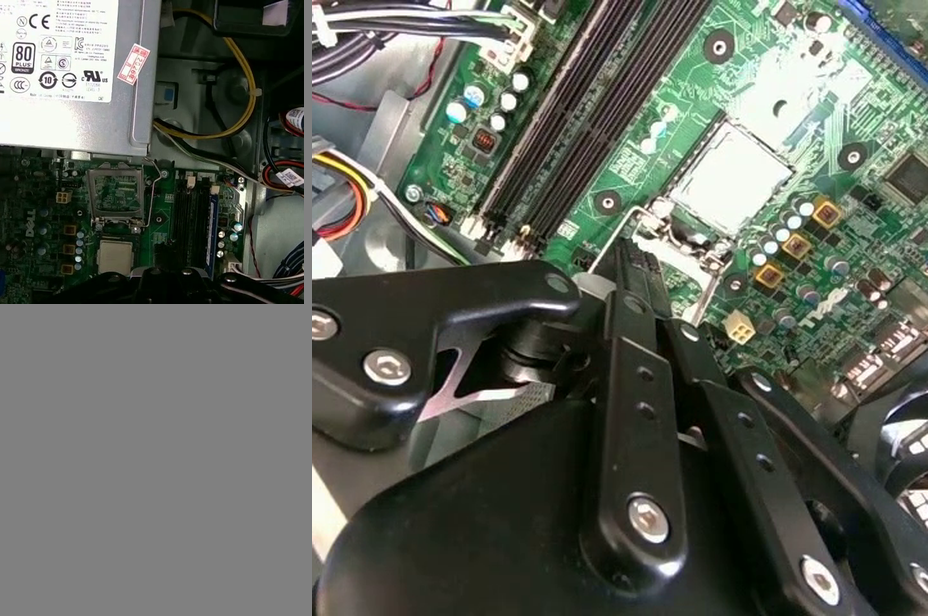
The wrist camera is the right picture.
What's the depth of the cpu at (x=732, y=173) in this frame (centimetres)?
21.7 cm
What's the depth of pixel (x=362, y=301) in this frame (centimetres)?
8.0 cm
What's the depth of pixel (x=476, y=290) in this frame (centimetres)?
9.7 cm
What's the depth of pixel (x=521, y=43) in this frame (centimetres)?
17.1 cm
